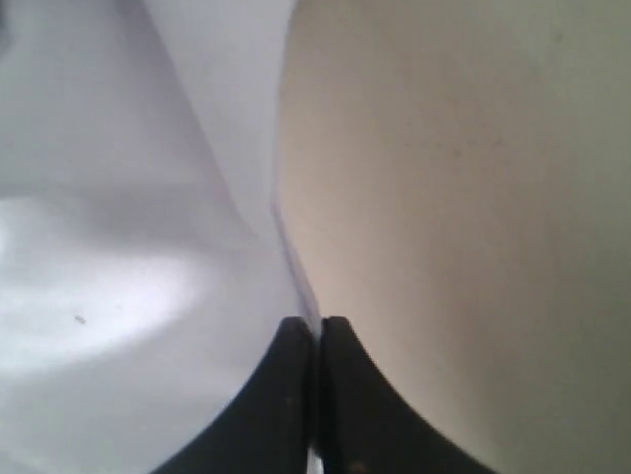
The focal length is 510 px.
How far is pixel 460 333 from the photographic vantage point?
0.180 m

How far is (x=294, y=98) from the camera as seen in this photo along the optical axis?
0.177 meters

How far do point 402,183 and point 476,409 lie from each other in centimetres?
8.1

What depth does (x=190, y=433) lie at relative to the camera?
0.568ft

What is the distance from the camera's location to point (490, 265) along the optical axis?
0.182 meters

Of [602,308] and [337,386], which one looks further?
[602,308]

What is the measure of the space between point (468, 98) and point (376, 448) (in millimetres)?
146

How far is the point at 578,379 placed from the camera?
0.184 m

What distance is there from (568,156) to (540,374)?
3.10 inches

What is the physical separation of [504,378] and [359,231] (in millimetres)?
71

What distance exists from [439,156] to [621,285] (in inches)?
3.17

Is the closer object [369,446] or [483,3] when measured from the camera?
[369,446]

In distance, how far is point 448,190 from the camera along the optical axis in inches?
7.13

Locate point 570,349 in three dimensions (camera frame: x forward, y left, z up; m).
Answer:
(0.184, -0.090, -0.039)

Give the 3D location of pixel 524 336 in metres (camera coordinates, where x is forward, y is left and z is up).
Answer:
(0.183, -0.073, -0.035)

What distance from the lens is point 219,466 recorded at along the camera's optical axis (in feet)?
0.211

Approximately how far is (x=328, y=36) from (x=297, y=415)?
0.456 ft

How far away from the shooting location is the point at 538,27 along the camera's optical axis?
18.8cm

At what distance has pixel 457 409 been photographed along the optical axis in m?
0.178

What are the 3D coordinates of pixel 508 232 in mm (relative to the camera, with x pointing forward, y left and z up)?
(183, -69, 2)
